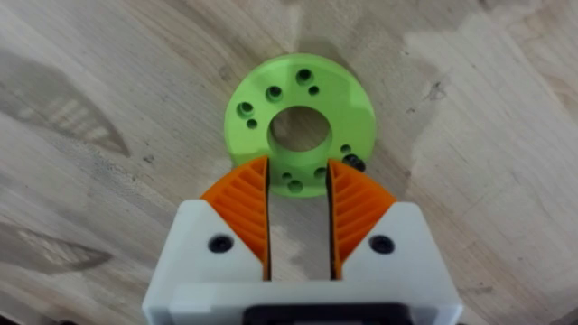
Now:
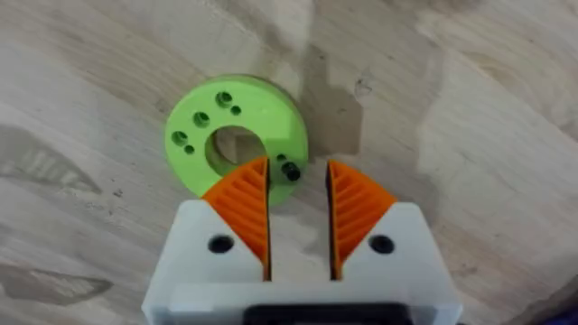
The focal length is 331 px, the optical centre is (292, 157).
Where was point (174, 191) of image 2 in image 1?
[213, 167]
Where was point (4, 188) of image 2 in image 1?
[16, 133]
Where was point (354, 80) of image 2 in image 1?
[432, 82]
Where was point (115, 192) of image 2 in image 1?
[145, 157]
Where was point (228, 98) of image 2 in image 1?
[306, 77]
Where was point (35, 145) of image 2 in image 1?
[68, 91]
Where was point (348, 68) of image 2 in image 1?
[429, 68]
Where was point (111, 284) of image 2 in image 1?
[111, 257]
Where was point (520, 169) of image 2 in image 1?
[560, 197]
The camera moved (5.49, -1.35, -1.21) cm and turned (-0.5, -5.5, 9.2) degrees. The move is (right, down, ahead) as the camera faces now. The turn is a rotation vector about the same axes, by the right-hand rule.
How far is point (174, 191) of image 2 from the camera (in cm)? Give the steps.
Match in image 1: (213, 167)
Lens distortion: small
Without the rotation = (213, 167) rotated by (0.5, 5.5, -9.2) degrees = (248, 174)
Shift in x = 248 - 174 = 74 px
Pixels from centre = 248 - 292 = -44 px
Depth = (focal length * move right - pixels from centre * move ahead) / shift = (331 * 5.49 - (-44) * (-1.21)) / 74 = (1817.19 - 53.24) / 74 = 1763.95 / 74 = 23.8 cm
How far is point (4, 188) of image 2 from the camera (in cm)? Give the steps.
Match in image 1: (16, 133)
Lens distortion: small
Without the rotation = (16, 133) rotated by (0.5, 5.5, -9.2) degrees = (65, 171)
Shift in x = 65 - 4 = 61 px
Pixels from centre = 65 - 292 = -227 px
Depth = (focal length * move right - pixels from centre * move ahead) / shift = (331 * 5.49 - (-227) * (-1.21)) / 61 = (1817.19 - 274.67) / 61 = 1542.52 / 61 = 25.3 cm
